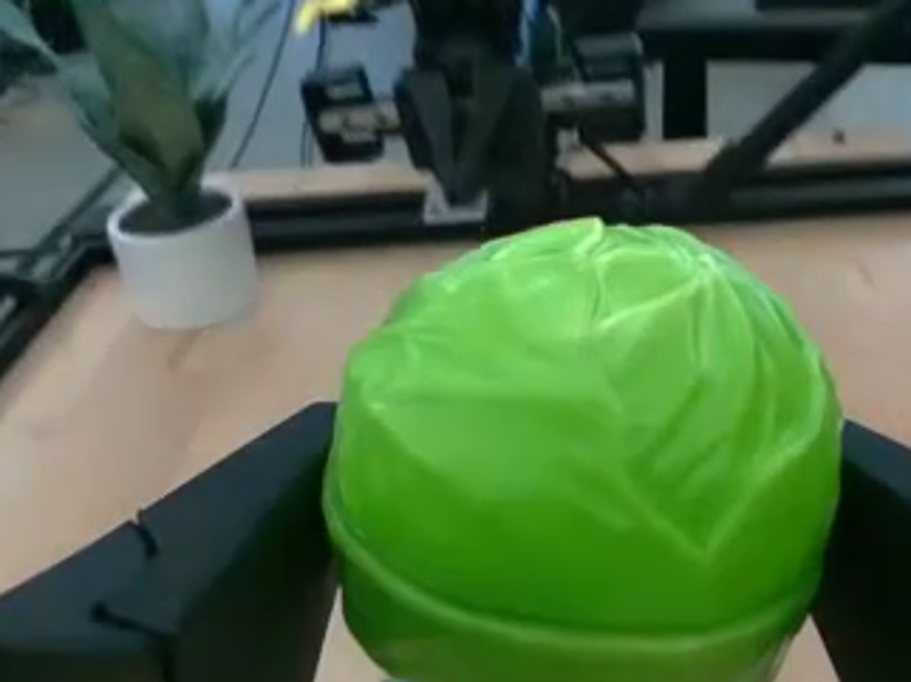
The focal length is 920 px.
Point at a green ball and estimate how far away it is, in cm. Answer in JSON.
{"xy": [584, 476], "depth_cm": 7.1}
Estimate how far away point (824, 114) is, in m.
0.88
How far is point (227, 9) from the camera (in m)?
0.61
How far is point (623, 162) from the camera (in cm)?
82.7
